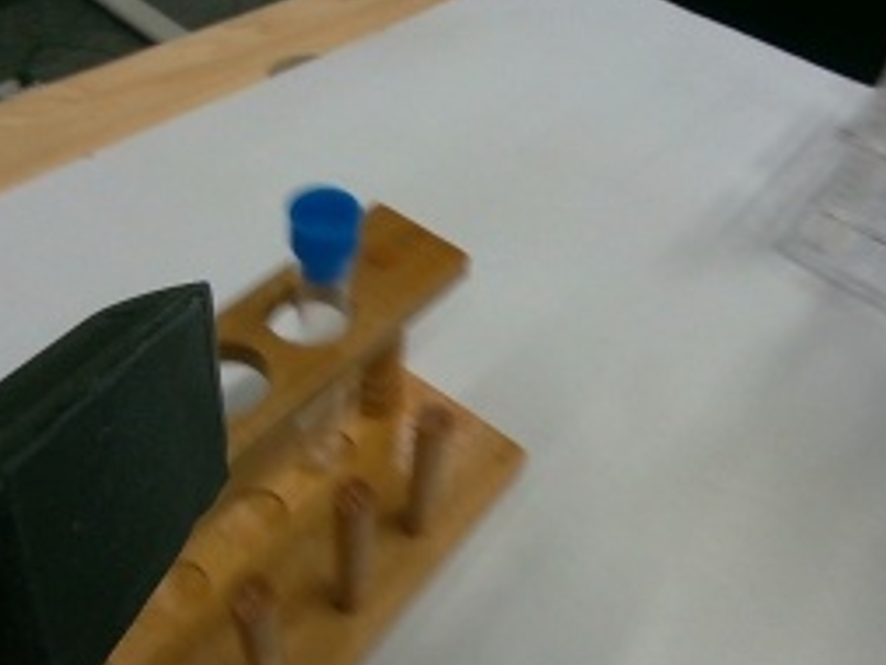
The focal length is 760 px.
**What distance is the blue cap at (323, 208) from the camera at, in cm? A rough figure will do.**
17 centimetres

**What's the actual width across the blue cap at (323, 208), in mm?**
14 millimetres

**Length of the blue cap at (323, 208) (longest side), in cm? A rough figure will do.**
2 centimetres

